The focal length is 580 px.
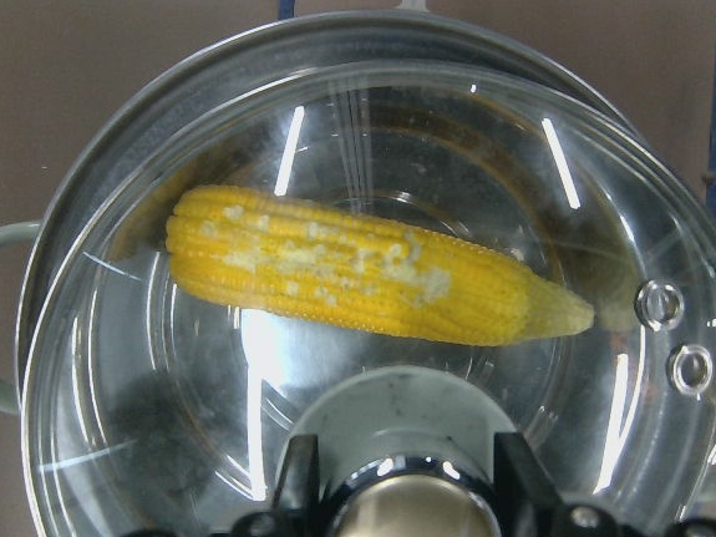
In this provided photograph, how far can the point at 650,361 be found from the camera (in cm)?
21.6

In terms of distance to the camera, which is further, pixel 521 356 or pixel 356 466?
pixel 521 356

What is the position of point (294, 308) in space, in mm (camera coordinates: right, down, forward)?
(-26, 16, 239)

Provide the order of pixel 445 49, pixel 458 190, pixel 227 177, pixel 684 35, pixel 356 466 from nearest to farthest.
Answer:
1. pixel 356 466
2. pixel 445 49
3. pixel 227 177
4. pixel 458 190
5. pixel 684 35

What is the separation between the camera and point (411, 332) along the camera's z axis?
9.45 inches

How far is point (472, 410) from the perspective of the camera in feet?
0.508

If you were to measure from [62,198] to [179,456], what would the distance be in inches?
4.60

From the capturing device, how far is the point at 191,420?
26.1cm

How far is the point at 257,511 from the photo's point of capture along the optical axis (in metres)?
0.117

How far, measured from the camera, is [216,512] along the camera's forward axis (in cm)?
24.1

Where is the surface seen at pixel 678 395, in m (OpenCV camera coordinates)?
(0.115, 0.046, 0.208)

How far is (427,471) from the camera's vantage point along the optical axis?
0.427 feet

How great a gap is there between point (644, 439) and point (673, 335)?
0.135 ft

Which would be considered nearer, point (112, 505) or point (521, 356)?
point (112, 505)

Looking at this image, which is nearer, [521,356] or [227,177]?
[227,177]

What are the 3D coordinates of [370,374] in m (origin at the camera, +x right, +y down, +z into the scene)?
(0.003, 0.029, 0.158)

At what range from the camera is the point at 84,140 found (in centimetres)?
32.1

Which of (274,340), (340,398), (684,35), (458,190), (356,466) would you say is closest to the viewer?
(356,466)

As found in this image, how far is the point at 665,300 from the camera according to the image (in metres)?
0.207

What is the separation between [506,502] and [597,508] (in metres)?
0.032

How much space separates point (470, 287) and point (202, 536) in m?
0.145

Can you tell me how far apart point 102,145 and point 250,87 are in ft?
0.170

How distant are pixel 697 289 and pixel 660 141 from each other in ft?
0.496
